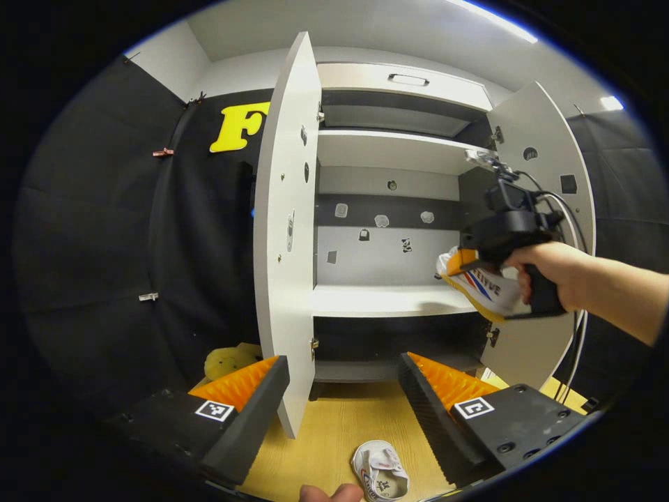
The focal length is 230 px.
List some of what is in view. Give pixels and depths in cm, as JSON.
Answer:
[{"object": "open shoe cabinet", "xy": [386, 160], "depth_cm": 61.5}]

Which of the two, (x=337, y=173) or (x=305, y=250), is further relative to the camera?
(x=337, y=173)

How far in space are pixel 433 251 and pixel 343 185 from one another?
39.0cm

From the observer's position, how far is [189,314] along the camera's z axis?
805 mm

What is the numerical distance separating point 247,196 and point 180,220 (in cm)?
35.0

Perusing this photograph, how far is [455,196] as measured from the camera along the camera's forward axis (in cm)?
68.6

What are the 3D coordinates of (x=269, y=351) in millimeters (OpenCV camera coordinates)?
(-72, 124, 213)

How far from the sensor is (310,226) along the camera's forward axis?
1.391 ft

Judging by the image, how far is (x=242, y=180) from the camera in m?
0.80

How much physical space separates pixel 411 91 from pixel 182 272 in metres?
1.12

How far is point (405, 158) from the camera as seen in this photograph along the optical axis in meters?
0.58

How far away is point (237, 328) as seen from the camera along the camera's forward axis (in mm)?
829

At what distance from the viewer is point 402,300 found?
0.53 meters

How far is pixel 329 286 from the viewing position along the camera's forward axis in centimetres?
68.7

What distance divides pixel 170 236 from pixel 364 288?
85.1 cm

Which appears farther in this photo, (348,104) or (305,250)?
(348,104)

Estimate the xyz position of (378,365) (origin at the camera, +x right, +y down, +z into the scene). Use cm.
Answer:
(10.9, 33.3, 49.3)

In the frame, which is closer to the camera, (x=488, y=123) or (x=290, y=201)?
(x=290, y=201)
